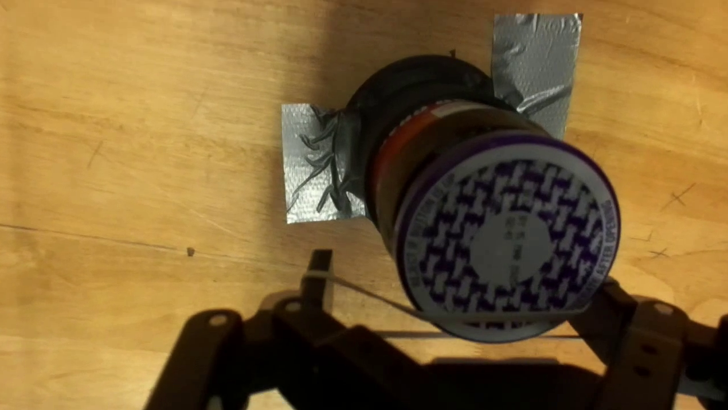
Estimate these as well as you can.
- depth diff the spot at pixel [557, 50] - the cup at [508, 250] (cm): 11.0
- lens-to-spot at pixel [121, 59] distance (cm): 22.2
- the spot at pixel [8, 261] z-depth (cm): 25.4
- distance between the cup at [508, 250] and the spot at pixel [8, 261] (cm): 28.9
- lens-to-spot at pixel [652, 28] distance (cm): 22.9
